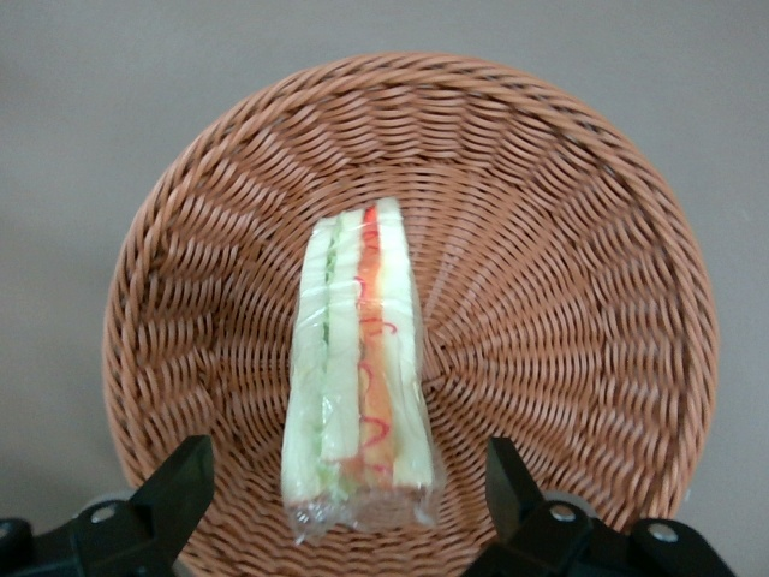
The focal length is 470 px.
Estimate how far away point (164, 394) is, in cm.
23.8
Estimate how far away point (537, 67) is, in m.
0.259
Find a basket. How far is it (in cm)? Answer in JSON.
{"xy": [577, 301], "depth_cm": 25.8}
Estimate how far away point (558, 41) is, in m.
0.258
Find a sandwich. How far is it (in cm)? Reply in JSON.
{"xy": [357, 361], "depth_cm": 17.1}
